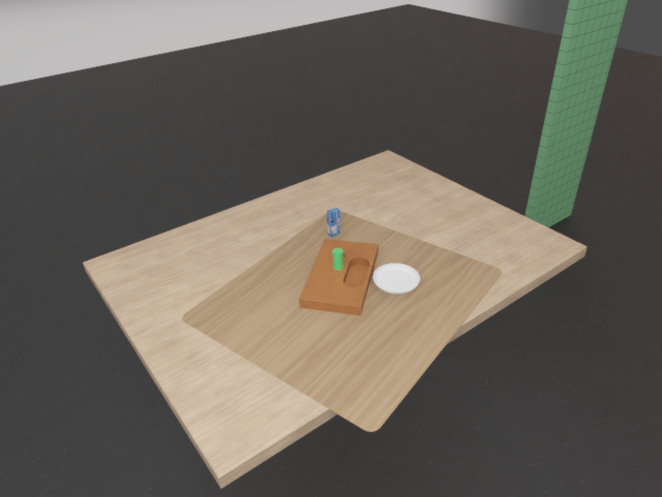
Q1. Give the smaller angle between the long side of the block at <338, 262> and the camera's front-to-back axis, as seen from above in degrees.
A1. 14°

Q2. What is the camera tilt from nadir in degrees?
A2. 55°

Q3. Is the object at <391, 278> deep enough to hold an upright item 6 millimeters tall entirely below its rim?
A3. Yes

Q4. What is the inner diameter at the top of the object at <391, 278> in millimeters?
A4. 91 millimeters

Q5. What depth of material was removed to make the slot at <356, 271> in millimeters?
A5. 19 millimeters

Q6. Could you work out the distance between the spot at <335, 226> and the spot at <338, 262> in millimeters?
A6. 161 millimeters

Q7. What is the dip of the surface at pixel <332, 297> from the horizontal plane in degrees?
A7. 2°

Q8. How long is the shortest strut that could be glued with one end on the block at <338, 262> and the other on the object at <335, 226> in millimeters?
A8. 37 millimeters

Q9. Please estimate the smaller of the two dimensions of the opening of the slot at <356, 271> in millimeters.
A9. 43 millimeters

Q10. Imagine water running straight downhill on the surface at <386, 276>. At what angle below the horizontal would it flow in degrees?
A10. 2°

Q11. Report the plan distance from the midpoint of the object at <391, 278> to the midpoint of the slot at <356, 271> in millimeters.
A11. 81 millimeters

